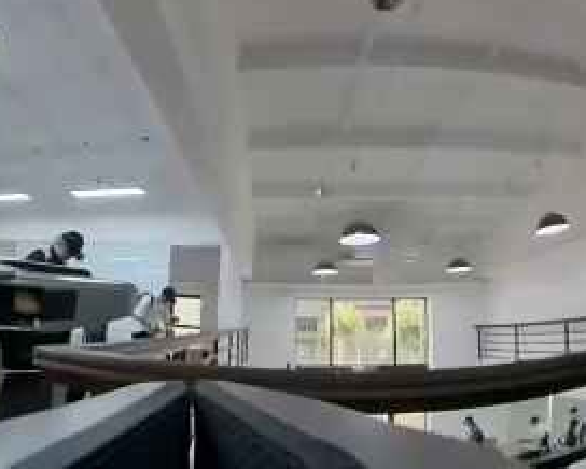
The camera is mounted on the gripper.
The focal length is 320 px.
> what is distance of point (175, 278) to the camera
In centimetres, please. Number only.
570
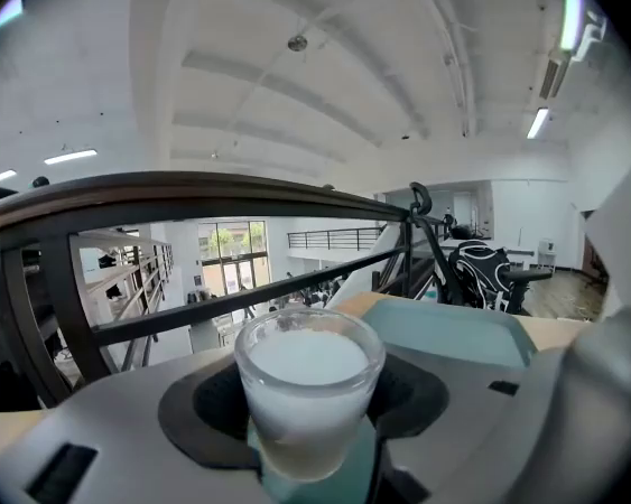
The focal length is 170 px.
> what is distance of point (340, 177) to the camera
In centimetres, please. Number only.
665
